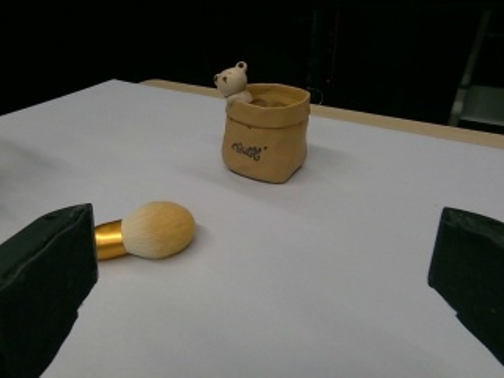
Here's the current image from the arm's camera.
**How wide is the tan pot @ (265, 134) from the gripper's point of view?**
About 8 centimetres.

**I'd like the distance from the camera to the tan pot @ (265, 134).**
About 30 centimetres.

